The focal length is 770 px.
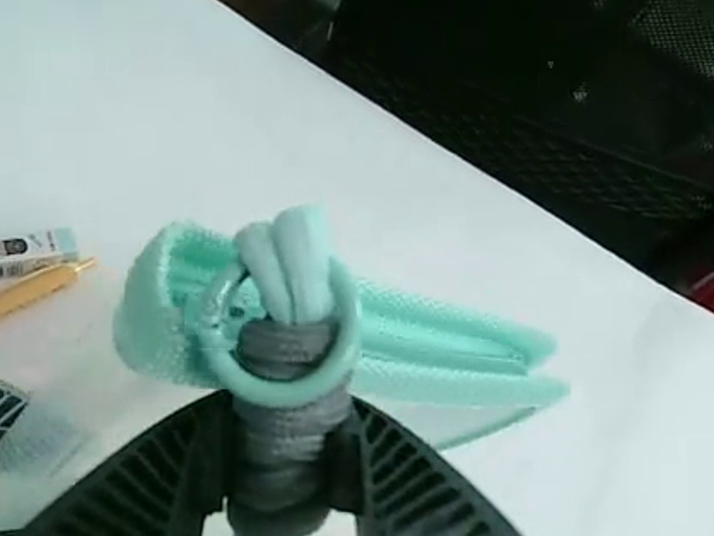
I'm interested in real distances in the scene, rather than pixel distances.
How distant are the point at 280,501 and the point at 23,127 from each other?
363mm

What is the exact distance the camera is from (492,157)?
0.888m

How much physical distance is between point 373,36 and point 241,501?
2.567 feet

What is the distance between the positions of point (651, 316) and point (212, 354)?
0.454 meters

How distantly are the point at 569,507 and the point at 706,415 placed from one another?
13.1 centimetres

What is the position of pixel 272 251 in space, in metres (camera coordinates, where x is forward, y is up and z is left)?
(0.121, 0.003, 0.013)

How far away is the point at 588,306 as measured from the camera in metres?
0.505

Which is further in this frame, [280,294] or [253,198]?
[253,198]

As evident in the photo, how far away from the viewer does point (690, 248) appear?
85.7 cm

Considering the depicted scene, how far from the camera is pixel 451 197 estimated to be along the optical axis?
0.516 metres

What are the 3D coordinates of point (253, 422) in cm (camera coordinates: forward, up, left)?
(12.4, -2.5, 1.7)

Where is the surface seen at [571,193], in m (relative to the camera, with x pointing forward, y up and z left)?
(0.879, 0.082, -0.238)

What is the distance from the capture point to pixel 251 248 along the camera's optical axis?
12.1cm

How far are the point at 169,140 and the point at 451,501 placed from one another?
38.9 cm

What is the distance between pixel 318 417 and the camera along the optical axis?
4.89 inches

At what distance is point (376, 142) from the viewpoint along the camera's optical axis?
0.520 meters

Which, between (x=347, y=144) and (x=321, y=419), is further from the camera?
(x=347, y=144)

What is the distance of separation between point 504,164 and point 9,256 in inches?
24.70

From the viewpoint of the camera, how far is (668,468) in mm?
454

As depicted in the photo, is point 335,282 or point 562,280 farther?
point 562,280

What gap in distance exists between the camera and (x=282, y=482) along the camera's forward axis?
0.125 m
